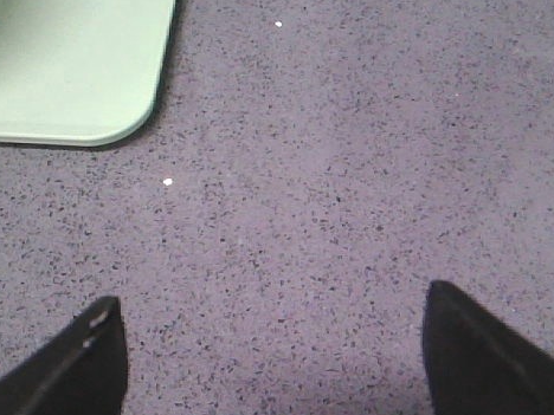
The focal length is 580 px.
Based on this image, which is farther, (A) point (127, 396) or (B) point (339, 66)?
(B) point (339, 66)

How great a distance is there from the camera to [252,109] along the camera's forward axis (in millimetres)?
347

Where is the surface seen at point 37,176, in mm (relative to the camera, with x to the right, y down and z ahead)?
(-131, -17, 319)

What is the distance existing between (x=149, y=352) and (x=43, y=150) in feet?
0.45

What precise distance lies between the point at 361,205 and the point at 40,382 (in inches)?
9.66

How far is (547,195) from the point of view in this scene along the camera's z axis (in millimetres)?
319

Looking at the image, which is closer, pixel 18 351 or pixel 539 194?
pixel 18 351

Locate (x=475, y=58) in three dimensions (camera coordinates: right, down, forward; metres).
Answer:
(0.127, -0.096, 0.373)

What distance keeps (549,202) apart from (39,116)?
290 mm

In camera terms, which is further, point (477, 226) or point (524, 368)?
point (477, 226)

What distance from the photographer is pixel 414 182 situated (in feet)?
1.06

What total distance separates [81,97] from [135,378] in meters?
0.17

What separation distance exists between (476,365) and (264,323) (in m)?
0.19

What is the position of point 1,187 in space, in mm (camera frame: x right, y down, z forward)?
(-149, -11, 315)

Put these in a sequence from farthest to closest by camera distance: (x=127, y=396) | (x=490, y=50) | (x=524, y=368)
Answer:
(x=490, y=50), (x=127, y=396), (x=524, y=368)

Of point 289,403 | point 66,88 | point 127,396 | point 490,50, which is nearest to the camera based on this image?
point 127,396

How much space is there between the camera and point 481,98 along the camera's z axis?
355 mm

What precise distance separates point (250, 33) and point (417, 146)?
0.14 metres

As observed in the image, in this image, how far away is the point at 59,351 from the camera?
0.09 meters

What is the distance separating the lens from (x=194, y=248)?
0.977 ft

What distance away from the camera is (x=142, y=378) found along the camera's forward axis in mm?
264

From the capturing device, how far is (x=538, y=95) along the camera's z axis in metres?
0.36

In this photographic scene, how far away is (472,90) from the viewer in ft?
1.18
